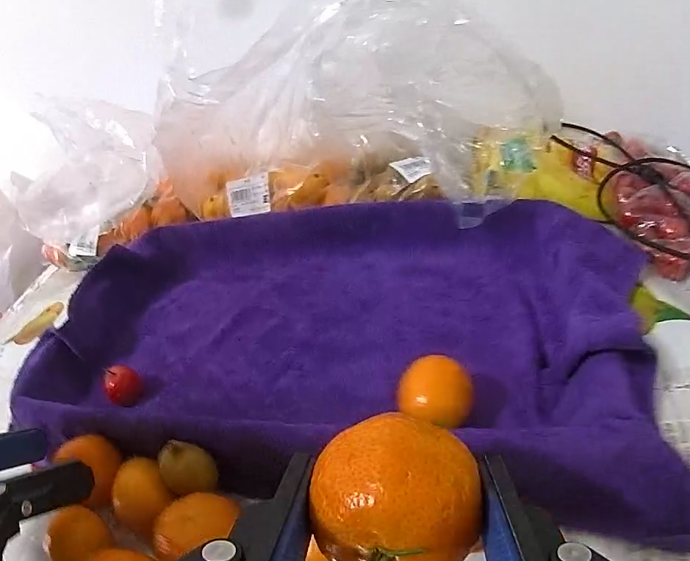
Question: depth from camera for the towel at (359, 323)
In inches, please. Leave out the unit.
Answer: 10.5

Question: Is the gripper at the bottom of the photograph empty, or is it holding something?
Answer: The gripper is holding something between its jaws.

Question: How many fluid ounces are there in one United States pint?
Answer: 16 fluid ounces

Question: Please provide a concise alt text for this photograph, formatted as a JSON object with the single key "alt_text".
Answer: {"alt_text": "A gripper holds an orange citrus fruit in front of a purple cloth, with more fruit and clear plastic bags around it."}

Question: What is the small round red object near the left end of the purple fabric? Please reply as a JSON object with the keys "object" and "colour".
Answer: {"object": "small round fruit, resembling a cherry or a small plum", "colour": "red"}

